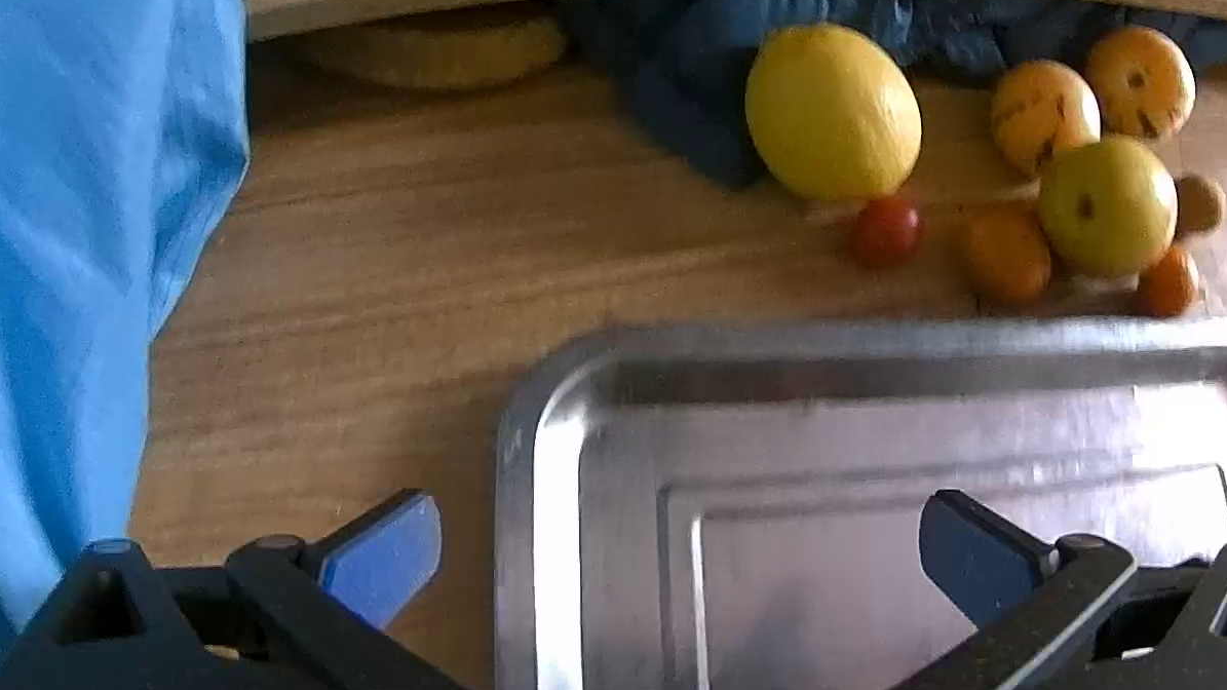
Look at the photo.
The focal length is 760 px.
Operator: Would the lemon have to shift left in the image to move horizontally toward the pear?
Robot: no
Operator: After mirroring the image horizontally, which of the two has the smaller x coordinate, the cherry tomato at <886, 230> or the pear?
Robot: the pear
